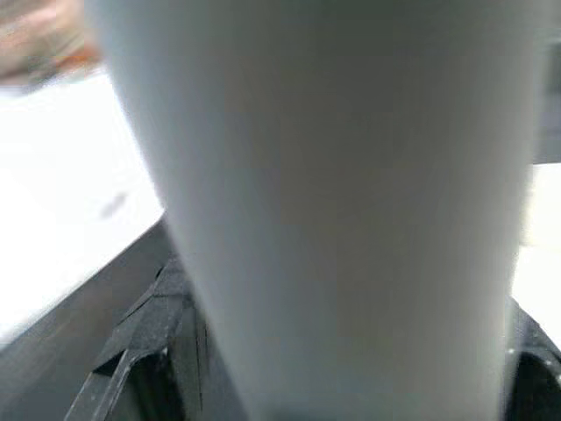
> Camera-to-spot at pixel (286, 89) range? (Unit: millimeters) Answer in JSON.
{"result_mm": 35}
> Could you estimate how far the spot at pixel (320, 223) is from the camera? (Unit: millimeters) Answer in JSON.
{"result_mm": 41}
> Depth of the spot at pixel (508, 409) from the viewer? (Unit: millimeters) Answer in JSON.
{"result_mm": 65}
